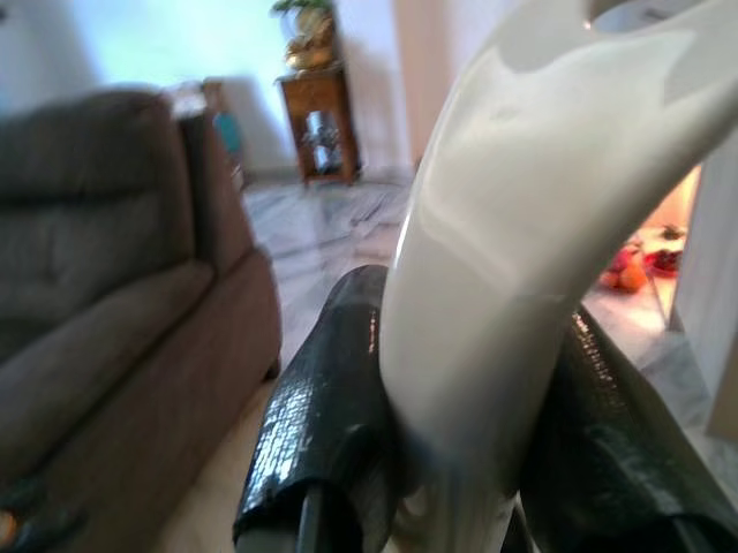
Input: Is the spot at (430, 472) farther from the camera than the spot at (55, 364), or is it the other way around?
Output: spot at (55, 364)
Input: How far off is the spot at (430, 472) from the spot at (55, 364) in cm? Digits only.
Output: 100.0
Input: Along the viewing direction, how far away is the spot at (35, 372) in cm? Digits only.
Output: 85.3
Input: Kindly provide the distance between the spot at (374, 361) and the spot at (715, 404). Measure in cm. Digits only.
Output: 128.0
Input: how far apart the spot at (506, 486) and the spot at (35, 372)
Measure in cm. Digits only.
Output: 102.1
